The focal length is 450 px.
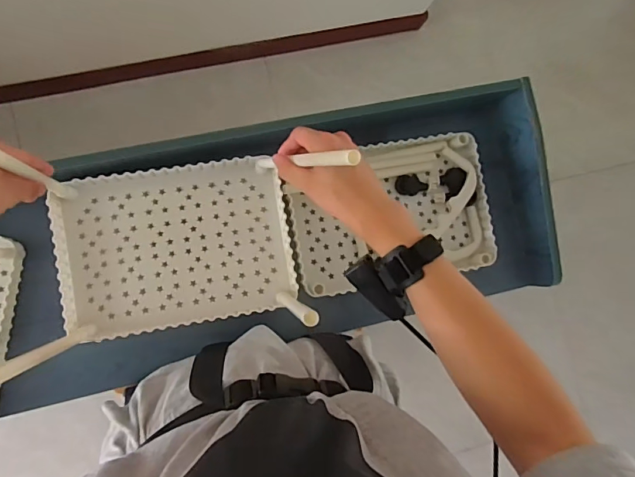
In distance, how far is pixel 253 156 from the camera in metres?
0.582

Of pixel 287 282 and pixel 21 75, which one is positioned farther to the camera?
pixel 21 75

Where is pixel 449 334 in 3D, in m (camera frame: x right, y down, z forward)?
(0.117, 0.086, 0.411)

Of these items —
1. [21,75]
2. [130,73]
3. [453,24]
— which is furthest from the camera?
[453,24]

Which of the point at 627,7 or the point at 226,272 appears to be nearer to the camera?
the point at 226,272

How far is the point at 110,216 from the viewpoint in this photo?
1.878ft

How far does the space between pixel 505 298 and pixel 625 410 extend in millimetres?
778

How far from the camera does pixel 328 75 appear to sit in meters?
1.608

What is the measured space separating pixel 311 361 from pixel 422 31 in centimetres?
156.5

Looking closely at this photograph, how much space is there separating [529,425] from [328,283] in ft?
1.049

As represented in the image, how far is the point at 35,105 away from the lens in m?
1.426

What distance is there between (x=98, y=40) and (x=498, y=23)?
1430 mm

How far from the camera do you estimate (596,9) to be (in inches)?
69.90

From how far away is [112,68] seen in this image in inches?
58.87

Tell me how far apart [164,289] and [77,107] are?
1.211m

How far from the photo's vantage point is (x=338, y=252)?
2.153 ft

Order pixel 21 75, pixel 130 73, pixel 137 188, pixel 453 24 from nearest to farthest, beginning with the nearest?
pixel 137 188 → pixel 21 75 → pixel 130 73 → pixel 453 24

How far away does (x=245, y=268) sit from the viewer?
23.77 inches

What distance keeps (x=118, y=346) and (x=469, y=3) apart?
1698mm

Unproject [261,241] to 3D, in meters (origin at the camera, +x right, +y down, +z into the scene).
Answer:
(-0.077, 0.004, 0.608)

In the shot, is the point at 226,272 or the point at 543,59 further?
the point at 543,59

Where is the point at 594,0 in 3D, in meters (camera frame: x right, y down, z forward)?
(1.045, -0.902, 1.776)

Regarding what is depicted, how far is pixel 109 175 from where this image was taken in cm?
55.0
